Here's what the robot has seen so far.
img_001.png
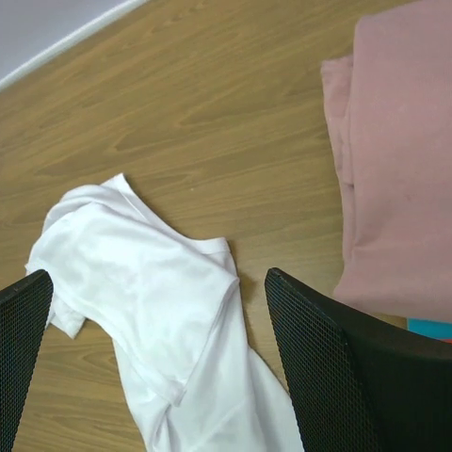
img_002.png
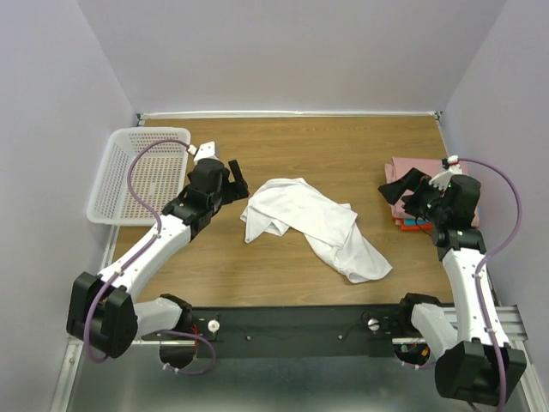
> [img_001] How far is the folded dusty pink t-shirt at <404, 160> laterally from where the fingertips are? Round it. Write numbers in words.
fifteen centimetres to the right
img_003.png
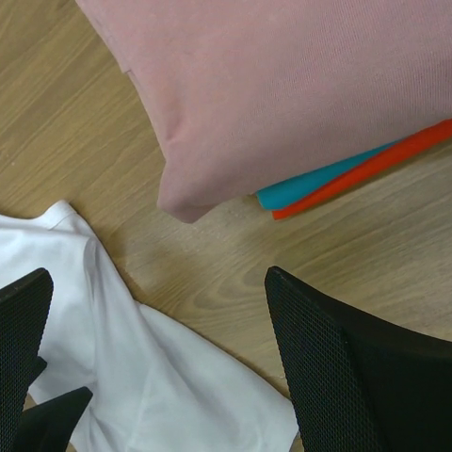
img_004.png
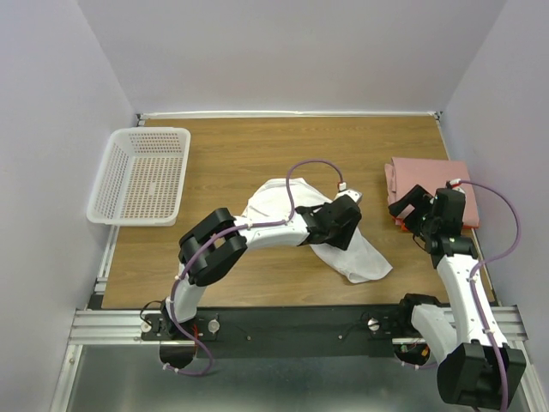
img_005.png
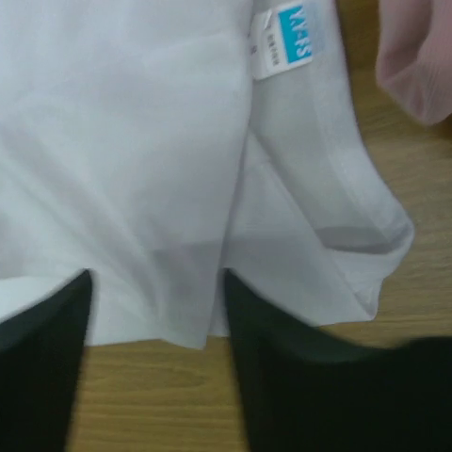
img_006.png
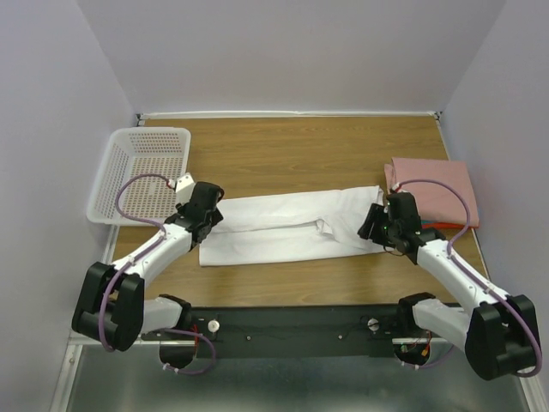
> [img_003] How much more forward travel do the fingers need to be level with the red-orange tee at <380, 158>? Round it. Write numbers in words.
six centimetres
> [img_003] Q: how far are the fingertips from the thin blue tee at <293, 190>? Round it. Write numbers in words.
nine centimetres
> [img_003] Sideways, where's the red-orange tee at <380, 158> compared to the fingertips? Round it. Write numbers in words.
eleven centimetres to the right
